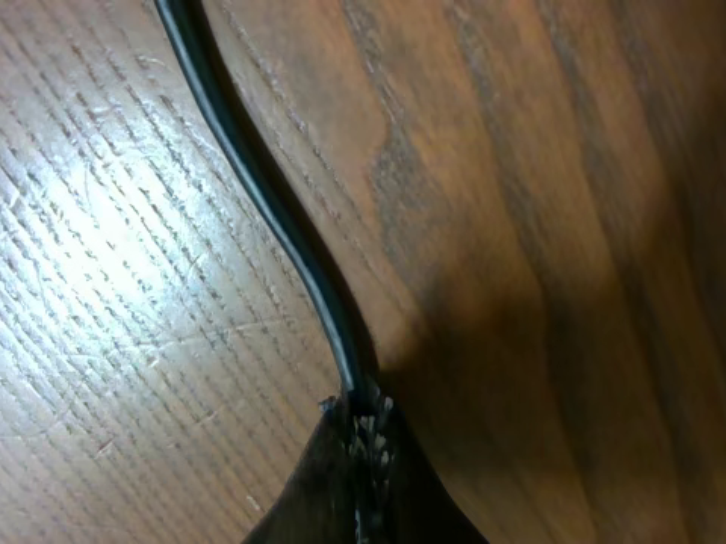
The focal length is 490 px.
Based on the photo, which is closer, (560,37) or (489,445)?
(560,37)

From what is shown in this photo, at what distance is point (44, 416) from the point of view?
0.334 feet

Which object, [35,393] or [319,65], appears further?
[35,393]

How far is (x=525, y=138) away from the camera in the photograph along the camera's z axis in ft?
0.265

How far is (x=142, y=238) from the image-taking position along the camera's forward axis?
0.089 meters

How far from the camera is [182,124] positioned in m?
0.082

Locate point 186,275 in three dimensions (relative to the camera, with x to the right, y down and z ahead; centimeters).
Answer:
(-3.3, 0.1, 9.1)

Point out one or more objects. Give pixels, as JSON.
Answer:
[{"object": "black cable", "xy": [257, 197]}]

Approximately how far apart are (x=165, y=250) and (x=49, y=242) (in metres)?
0.022

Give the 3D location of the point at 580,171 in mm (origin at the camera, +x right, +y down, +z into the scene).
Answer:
(36, -17, 82)

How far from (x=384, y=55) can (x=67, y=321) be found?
0.078 metres

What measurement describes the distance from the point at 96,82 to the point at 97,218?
24mm

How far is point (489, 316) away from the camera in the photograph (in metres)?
0.090

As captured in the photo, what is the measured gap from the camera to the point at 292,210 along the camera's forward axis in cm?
8.6

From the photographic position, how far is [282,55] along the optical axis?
0.258 ft

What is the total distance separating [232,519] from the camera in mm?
108

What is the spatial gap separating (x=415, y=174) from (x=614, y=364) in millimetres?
52

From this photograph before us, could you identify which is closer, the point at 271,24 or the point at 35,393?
the point at 271,24
